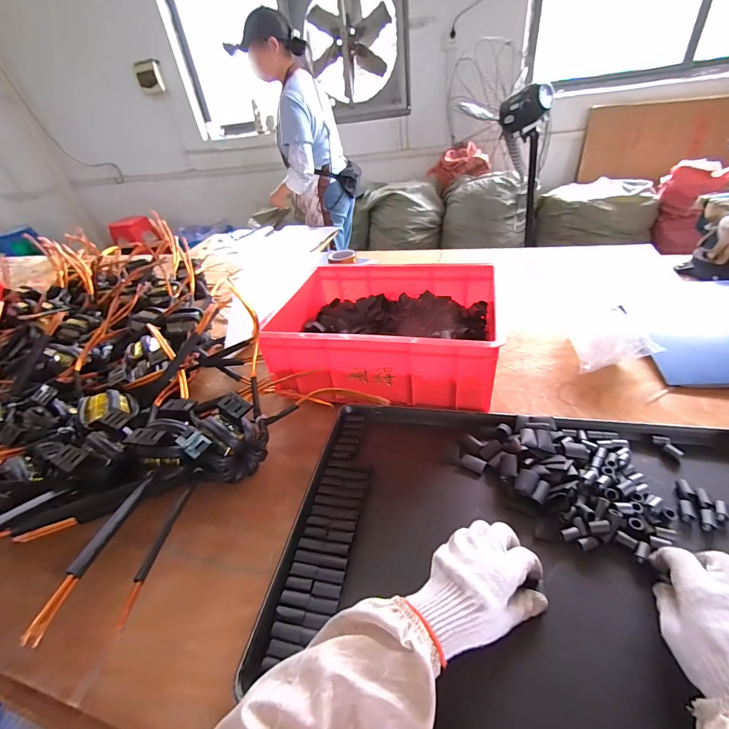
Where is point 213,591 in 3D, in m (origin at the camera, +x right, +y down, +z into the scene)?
(-0.186, 0.280, 0.441)

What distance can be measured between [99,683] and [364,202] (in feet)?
7.954

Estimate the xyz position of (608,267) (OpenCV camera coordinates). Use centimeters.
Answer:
(66.1, -26.4, 97.2)

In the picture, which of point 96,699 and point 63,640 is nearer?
point 96,699

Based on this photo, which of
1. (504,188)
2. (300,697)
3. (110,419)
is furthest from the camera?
(504,188)

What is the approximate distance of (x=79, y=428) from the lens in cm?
56.6

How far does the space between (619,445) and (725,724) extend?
0.311 m

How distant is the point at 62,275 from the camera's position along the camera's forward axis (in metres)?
1.004

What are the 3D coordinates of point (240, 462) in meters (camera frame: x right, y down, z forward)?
(-0.179, 0.142, 0.517)

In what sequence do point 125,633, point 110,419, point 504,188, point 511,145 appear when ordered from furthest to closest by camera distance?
point 504,188, point 511,145, point 110,419, point 125,633

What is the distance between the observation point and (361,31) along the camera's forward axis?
215.3 centimetres

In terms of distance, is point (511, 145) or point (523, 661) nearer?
point (523, 661)

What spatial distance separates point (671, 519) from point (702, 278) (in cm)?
76.6

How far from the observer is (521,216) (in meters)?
2.057

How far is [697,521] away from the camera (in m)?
0.417

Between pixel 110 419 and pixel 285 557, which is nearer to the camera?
pixel 285 557

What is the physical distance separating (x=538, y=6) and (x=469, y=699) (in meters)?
2.881

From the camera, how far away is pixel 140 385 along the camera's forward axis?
62.8cm

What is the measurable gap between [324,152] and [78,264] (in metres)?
1.078

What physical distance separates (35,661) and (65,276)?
0.956m

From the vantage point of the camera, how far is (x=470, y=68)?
61.61 inches

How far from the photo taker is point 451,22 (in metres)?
1.935

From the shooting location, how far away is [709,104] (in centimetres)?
187.0
